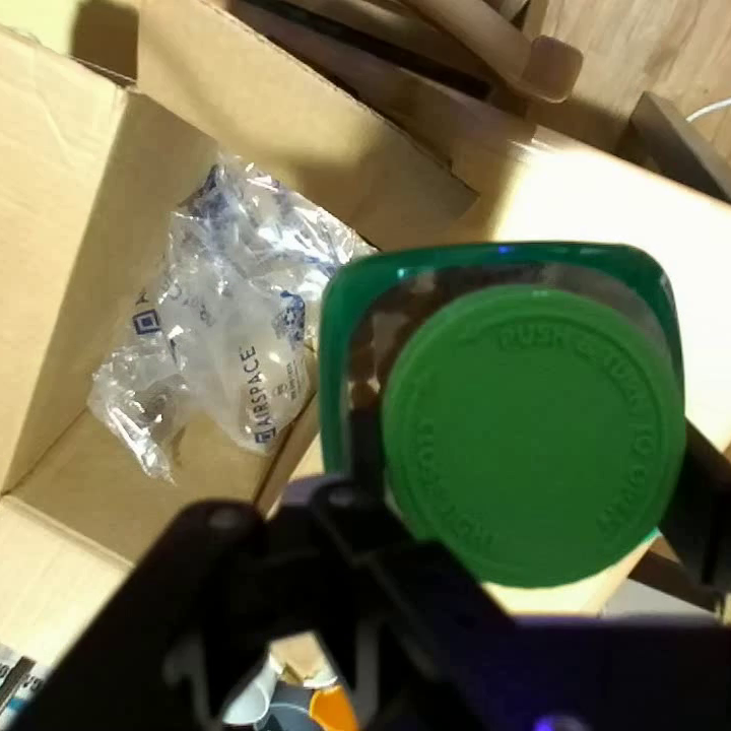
**Question:** What's the green-lidded container at [502, 374]'s width in cm? Answer in a sentence.
**Answer:** The span of the green-lidded container at [502, 374] from edge to edge is 7.6 cm.

**Question:** I'm about to grab the brighter green lid at [533, 404]. How wide is it in cm? Answer in a sentence.
**Answer:** To grasp the brighter green lid at [533, 404], the gripper must open about 5.8 cm.

